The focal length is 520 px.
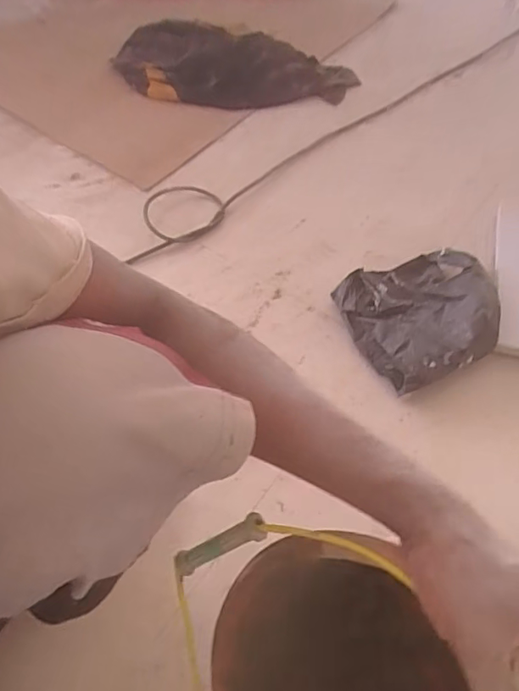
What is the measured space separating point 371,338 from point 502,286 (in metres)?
0.365

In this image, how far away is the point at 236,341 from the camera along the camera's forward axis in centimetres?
36.2

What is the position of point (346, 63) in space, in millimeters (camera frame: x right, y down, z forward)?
(185, -601, 1105)

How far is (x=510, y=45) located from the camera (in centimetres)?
112.1

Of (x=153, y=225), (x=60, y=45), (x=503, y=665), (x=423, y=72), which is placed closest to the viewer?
(x=503, y=665)

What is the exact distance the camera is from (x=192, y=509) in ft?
2.060

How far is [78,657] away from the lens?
531 mm

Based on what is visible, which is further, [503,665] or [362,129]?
[362,129]

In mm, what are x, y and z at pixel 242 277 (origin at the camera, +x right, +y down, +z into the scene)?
(-27, -113, 859)

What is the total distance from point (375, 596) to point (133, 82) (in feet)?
3.783

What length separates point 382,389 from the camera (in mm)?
710

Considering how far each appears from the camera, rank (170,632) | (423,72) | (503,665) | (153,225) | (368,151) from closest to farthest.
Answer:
(503,665) < (170,632) < (153,225) < (368,151) < (423,72)

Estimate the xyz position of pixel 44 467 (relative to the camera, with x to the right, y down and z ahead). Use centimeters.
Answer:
(-9.7, 5.6, 23.5)

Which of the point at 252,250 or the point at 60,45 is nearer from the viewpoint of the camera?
the point at 252,250

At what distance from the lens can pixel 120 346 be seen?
267 millimetres

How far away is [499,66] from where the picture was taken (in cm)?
110.2

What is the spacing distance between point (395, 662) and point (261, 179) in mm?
767

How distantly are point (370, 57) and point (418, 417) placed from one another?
816mm

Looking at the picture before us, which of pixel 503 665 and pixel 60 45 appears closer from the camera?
pixel 503 665

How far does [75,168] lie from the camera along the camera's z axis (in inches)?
40.74

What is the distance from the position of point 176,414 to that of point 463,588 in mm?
186

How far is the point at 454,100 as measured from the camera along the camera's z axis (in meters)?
1.080

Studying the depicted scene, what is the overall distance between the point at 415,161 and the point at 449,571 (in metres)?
0.881
